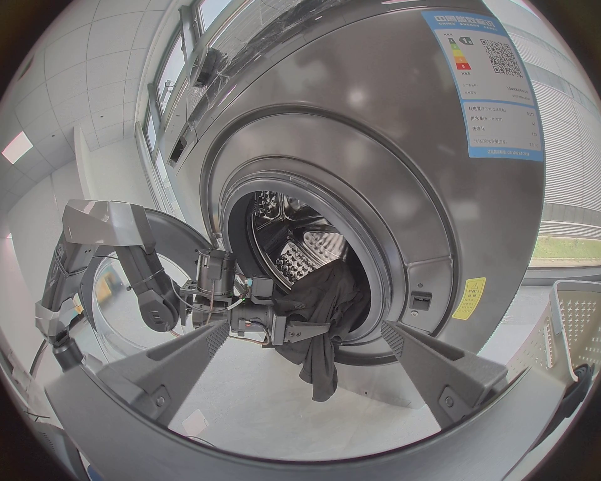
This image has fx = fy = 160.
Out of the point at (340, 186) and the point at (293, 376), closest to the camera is the point at (340, 186).
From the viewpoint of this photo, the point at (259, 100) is 4.9 inches away.
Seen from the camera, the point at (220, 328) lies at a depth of 3.3 inches.
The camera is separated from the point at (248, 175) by 7.7 inches.
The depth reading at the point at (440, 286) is 4.7 inches.
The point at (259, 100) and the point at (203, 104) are 4.2 inches apart.
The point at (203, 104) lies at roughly 6.2 inches from the camera.
